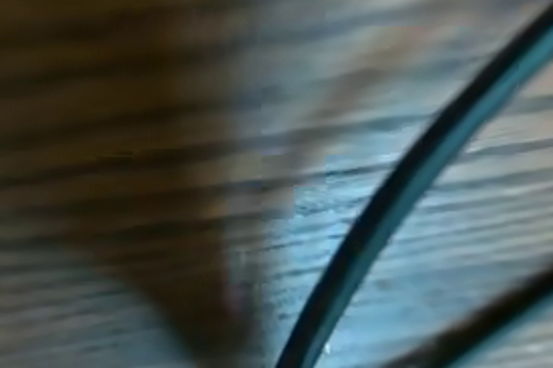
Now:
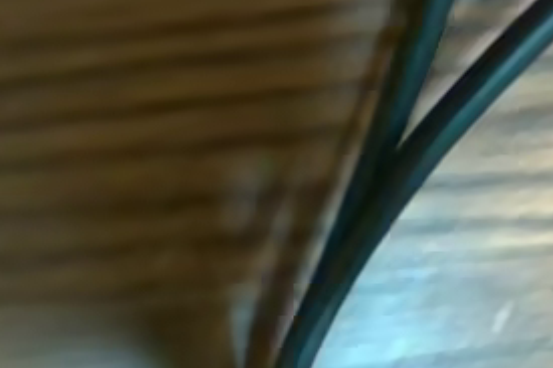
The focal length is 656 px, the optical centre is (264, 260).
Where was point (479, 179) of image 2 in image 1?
out of view
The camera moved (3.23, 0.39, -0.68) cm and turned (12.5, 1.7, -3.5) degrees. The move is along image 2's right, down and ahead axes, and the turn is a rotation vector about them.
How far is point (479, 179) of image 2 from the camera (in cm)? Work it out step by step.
In image 1: out of view, so can't triangulate
Estimated depth: about 8.2 cm
